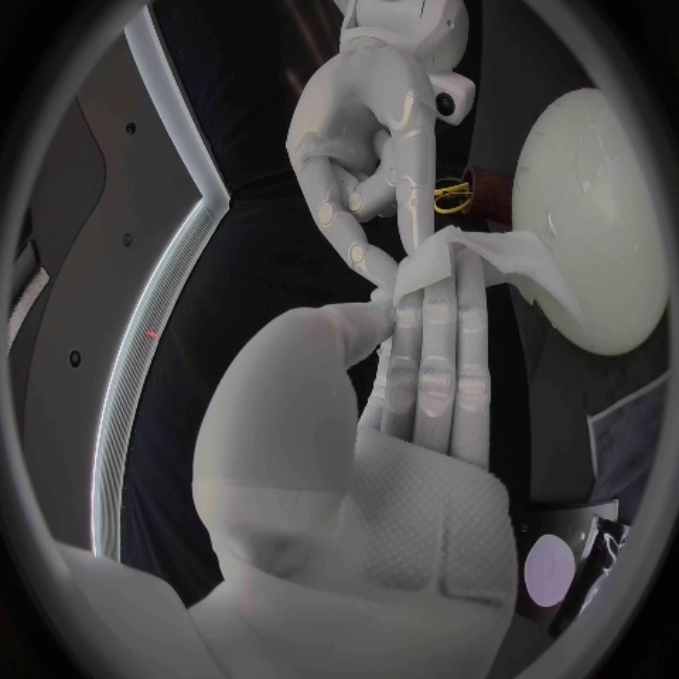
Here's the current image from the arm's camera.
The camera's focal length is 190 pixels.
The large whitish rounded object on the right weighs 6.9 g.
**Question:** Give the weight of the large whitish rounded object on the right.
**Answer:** 6.9 g

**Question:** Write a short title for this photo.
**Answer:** Robot hands holding a thin white sheet

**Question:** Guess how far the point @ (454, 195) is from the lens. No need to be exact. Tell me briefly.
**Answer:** About 30 centimeters from the camera.

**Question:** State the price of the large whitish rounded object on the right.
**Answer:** Can't tell from the photo

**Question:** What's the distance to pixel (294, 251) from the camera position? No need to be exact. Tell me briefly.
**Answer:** 88 centimeters from the camera.

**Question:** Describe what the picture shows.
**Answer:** Two pale robotic hands meet around a thin white piece of material, with a large whitish rounded object to the right and a bright light strip to the left.

